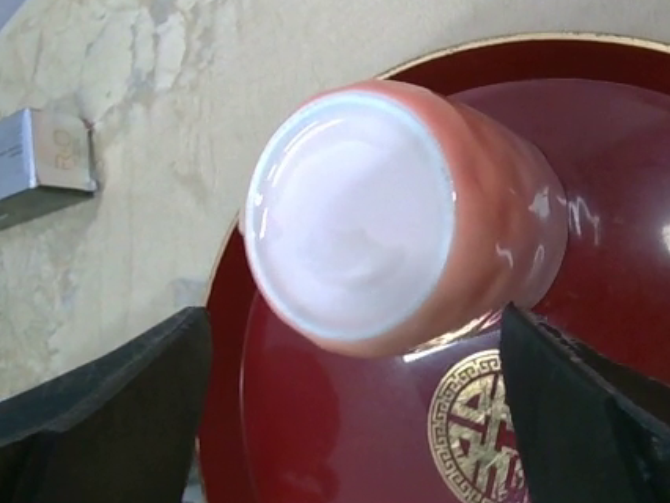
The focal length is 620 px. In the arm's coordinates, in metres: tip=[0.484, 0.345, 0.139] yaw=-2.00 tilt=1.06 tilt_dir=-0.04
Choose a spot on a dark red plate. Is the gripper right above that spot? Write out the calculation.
Dark red plate: pixel (661, 222)
Going straight down, the gripper lands at: (515, 309)
Offset right in the image ≈ 0.054 m
Offset up in the image ≈ 0.031 m
Image right, in the arm's axes = (cos(yaw), sin(yaw)) = (cos(-2.00), sin(-2.00)) = (-0.416, -0.909)
Image up, in the arm's axes = (-sin(yaw), cos(yaw)) = (0.909, -0.416)
Move = offset right × image right + offset up × image up = 0.054 × (-0.416, -0.909) + 0.031 × (0.909, -0.416) = (0.006, -0.062) m
Goal = tip + move = (0.484, 0.345) + (0.006, -0.062) = (0.490, 0.283) m
Length of the move = √(0.006² + (-0.062)²) = 0.062 m
Lined up (within 0.02 m)? 0.062 ≥ 0.02, so no
